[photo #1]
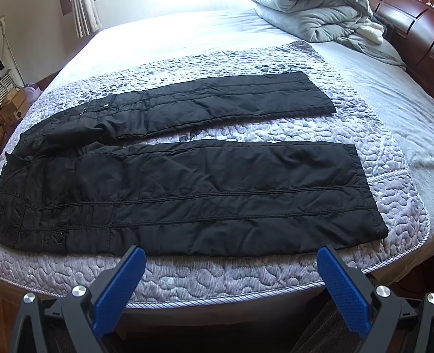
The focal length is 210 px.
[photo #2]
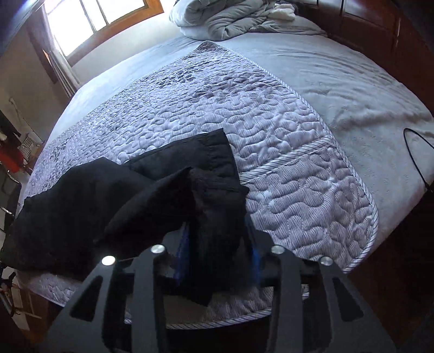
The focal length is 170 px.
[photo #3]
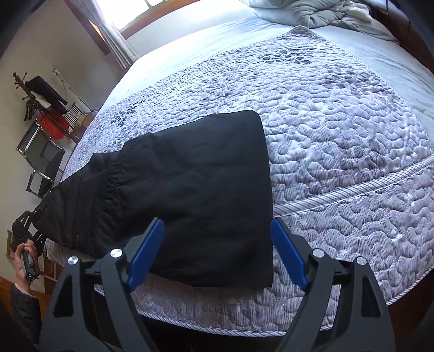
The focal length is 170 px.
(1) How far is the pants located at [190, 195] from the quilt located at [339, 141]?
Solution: 8.3 inches
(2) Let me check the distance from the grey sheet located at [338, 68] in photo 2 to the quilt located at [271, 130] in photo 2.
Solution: 15.4 inches
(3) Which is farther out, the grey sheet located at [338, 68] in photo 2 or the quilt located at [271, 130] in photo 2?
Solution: the grey sheet
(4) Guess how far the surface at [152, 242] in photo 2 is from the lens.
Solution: 5.5 inches
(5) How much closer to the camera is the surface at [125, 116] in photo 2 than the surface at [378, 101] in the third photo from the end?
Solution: 4.1 inches
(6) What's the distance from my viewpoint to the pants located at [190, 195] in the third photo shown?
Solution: 6.9 inches
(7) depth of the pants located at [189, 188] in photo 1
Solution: 12.9 inches
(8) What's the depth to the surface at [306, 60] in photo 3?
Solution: 12.0 inches
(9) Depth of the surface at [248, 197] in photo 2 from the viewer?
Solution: 7.7 inches
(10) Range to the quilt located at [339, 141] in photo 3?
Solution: 7.2 inches
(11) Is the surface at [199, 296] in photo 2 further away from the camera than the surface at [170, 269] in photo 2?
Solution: yes
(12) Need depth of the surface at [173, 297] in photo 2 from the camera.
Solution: 5.8 inches
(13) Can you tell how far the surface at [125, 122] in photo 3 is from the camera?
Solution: 19.1 inches
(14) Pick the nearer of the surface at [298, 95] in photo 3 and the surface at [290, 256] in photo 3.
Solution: the surface at [290, 256] in photo 3
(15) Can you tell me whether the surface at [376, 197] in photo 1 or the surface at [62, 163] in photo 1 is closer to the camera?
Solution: the surface at [376, 197] in photo 1
